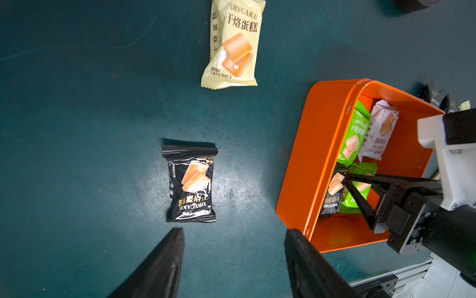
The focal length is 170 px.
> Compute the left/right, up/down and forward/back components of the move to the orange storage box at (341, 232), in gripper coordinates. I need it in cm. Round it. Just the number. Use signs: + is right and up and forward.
[+15, -12, +10]
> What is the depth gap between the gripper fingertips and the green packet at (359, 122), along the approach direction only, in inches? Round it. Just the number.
6
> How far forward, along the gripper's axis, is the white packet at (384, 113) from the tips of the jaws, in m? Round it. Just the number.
0.16
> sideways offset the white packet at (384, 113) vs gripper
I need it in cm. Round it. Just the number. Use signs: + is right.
+20
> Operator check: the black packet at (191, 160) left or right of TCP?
left
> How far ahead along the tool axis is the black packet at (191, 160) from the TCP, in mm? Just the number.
71
